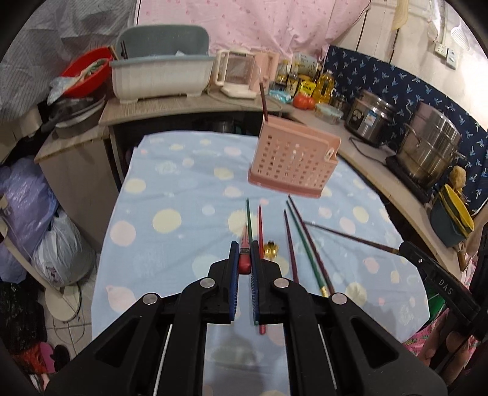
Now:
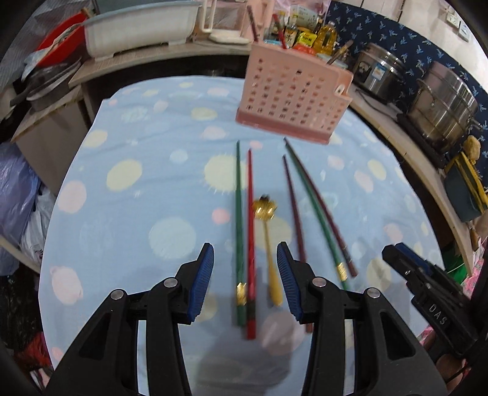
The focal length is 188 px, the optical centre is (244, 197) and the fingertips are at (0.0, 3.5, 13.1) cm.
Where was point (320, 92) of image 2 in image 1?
[313, 159]
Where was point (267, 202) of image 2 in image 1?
[273, 245]
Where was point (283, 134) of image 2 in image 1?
[285, 192]
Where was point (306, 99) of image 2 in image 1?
[302, 165]
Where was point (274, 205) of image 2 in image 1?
[277, 247]
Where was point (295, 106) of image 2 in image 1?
[294, 170]
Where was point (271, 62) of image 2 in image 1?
[277, 138]
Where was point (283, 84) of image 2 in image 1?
[285, 154]
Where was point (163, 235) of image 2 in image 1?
[202, 267]
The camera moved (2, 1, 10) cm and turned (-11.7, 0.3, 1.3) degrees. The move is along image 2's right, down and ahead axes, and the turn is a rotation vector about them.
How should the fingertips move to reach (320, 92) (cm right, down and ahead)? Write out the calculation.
Same point in image 1: (313, 159)
Lens distortion: too large to triangulate
Depth ≈ 24.5 cm
Right of the camera ≈ 11.9 cm
Down from the camera ≈ -16.7 cm
Offset = (right, down, depth) − fingertips = (11.9, -16.7, 24.5) − (0.0, 3.5, 13.1) = (11.9, -20.2, 11.4) cm
If I closed now, would that point be between the fingertips? no
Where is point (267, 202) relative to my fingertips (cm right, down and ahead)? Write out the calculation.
Same point in image 1: (273, 245)
Lens distortion: small
Corrected for the turn = (273, 245) rotated by (11.7, -0.3, -1.3) degrees = (272, 205)
Shift in x = 272 − 267 = 5 px, too small to triangulate
Depth ≈ 21.0 cm
Right of the camera = (x − centre x) × depth ÷ focal length = (267 − 244) × 21.0 ÷ 188 = 2.6 cm
Down from the camera = (y − centre y) × depth ÷ focal length = (202 − 197) × 21.0 ÷ 188 = 0.6 cm
Offset = (right, down, depth) − fingertips = (2.6, 0.6, 21.0) − (0.0, 3.5, 13.1) = (2.6, -2.9, 7.9) cm
If I closed now, would that point be between the fingertips? no
